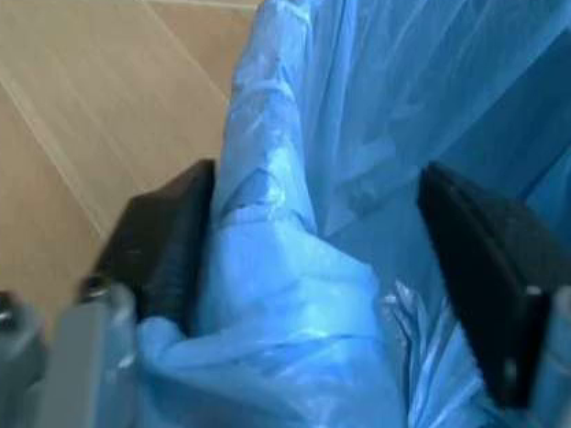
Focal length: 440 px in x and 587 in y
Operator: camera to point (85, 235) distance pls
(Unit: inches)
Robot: Roughly 13.5 in.
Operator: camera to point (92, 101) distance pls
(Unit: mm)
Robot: Maybe 382 mm.
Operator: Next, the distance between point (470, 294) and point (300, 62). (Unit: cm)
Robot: Around 6.1 cm.
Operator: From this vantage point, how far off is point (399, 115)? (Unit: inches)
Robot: Close to 7.6 in.
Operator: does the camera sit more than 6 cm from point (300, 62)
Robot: Yes.
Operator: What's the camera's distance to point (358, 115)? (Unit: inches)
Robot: It's 7.2 in away.
